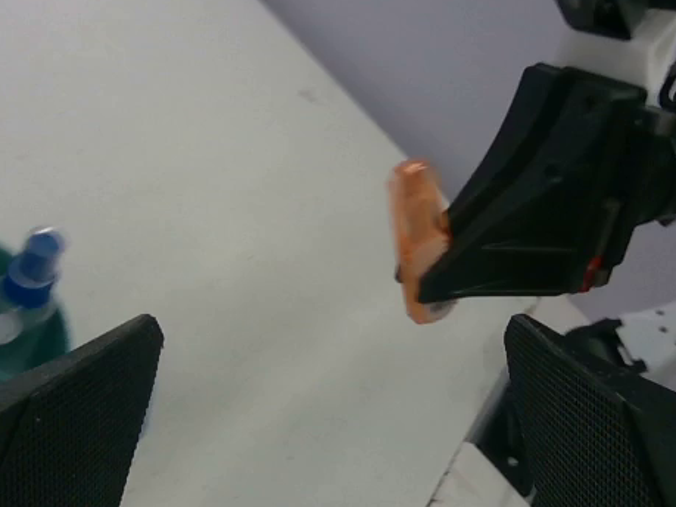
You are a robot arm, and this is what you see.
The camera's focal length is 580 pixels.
(1) depth of pixel (489, 3)
Tell me briefly.
Solution: Depth: 0.788 metres.
(2) Which sits closer to the camera, pixel (619, 105) or pixel (97, 385), in this frame? Tell me briefly.
Solution: Pixel (97, 385), by the look of it.
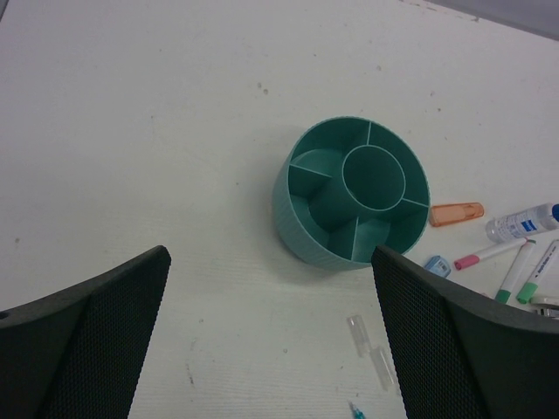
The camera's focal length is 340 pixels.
(3) depth of pixel (398, 280)
Tell me briefly.
Solution: Depth: 0.117 metres.
(4) Which sits closer to the camera, pixel (443, 340) or pixel (170, 395), in this frame? Tell me briefly.
Solution: Pixel (443, 340), by the look of it.
